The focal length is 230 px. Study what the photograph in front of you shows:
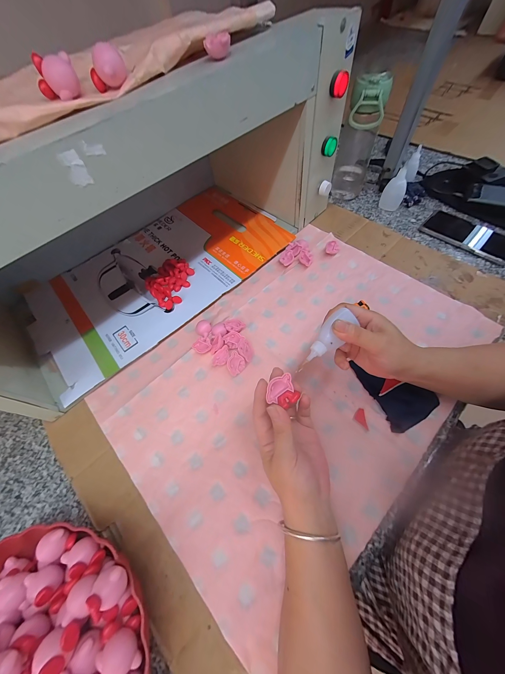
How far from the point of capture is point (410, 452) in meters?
0.30

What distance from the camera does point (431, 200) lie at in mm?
532

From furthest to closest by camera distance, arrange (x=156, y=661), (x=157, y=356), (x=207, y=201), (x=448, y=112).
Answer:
(x=448, y=112) → (x=207, y=201) → (x=157, y=356) → (x=156, y=661)

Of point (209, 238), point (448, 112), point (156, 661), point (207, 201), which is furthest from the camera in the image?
point (448, 112)

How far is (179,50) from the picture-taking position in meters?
0.25

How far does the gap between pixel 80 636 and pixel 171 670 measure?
99 millimetres

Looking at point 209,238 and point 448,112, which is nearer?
point 209,238

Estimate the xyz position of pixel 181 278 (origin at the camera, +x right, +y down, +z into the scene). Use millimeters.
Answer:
(-136, -112, 450)

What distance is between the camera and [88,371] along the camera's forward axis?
378 mm

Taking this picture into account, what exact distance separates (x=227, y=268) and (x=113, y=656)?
0.50 metres

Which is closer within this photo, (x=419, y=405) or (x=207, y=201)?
(x=419, y=405)

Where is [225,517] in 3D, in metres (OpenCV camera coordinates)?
(-0.033, 0.218, 0.282)

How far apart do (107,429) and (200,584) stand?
227 mm

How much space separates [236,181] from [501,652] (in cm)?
71.7

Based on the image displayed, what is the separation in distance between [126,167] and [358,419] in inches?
15.89

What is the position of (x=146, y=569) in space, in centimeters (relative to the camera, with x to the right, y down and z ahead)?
(-12.1, 26.7, 26.8)

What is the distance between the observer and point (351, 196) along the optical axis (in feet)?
1.86

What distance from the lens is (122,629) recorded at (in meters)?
0.22

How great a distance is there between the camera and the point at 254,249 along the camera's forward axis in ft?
1.59

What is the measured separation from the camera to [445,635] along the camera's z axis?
166 millimetres

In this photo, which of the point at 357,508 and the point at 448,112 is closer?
the point at 357,508

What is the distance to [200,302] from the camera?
43.4 cm

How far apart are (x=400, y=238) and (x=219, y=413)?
49.7cm
